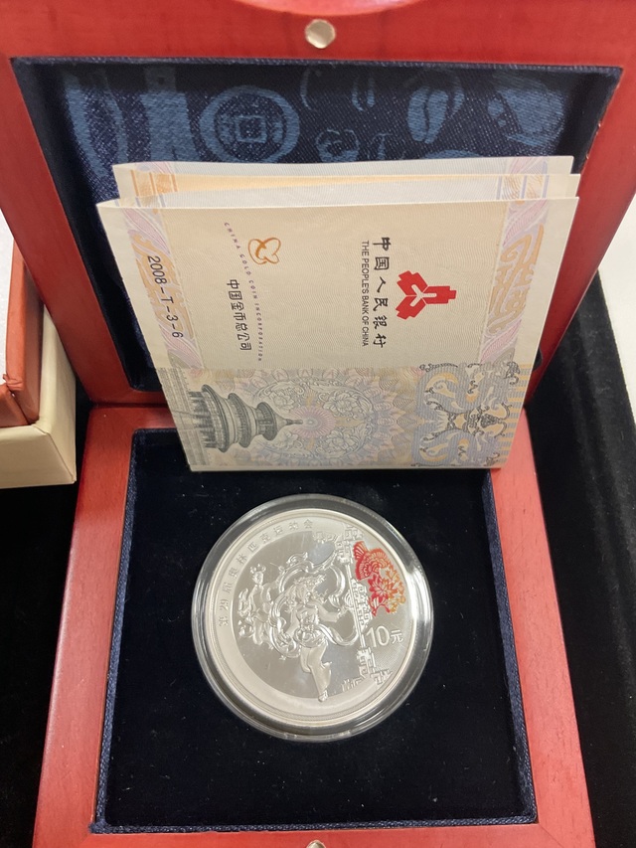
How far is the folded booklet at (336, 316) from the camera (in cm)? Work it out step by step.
Edges: (96, 208), (576, 205)
Physical span: about 8.6 cm
Span in the image = sqrt((576 - 96)^2 + (208 - 205)^2) = 480 px
Focal length: about 710 px
Distance from the camera = focal length * physical span / span in the image = 710 * 8.6 / 480 = 12.7 cm
